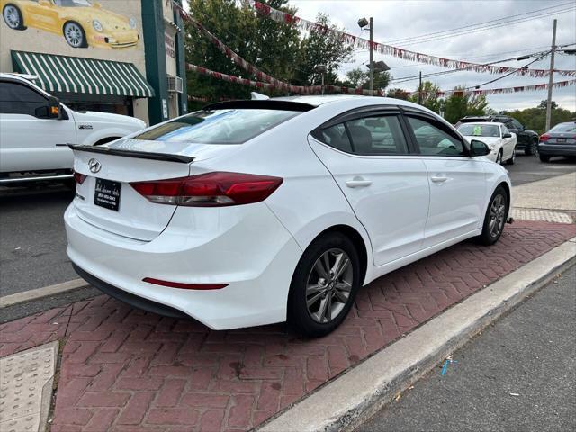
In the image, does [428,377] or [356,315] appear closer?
[428,377]

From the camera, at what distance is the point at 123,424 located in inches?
84.3

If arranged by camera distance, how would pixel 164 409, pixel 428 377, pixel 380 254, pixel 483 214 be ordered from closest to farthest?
pixel 164 409 → pixel 428 377 → pixel 380 254 → pixel 483 214

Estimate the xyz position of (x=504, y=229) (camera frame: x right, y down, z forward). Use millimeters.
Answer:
(2885, 174, 5926)

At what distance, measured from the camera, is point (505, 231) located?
5.79m

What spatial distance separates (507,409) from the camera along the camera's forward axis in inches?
93.5

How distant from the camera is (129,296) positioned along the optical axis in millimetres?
2572

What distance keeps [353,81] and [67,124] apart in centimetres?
6172

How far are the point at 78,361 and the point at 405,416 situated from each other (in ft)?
6.30

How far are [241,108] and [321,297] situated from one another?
5.12ft

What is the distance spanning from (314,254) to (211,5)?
32327 mm

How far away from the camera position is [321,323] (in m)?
2.92

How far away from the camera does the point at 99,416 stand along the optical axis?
2197mm

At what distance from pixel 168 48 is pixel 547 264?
14643mm

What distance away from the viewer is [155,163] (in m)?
2.43

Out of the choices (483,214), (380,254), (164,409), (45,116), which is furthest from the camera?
(45,116)

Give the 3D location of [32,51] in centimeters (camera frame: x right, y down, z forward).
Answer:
(-687, -442, 1196)

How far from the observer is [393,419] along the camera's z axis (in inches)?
90.5

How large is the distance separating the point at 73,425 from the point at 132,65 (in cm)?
1376

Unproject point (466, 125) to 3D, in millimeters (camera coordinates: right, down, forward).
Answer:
(5940, -3008, 14781)

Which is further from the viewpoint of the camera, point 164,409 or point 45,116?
point 45,116

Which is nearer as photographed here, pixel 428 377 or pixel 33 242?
pixel 428 377

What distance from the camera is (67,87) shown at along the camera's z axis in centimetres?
1188
